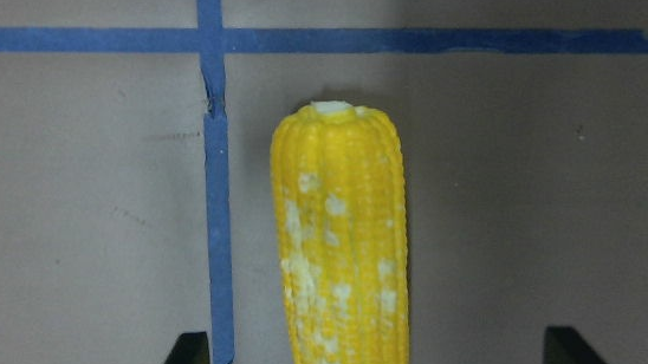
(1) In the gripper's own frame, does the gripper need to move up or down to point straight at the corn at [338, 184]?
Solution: Up
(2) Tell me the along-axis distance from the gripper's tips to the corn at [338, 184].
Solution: 30 mm
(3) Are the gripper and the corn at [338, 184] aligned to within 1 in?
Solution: No
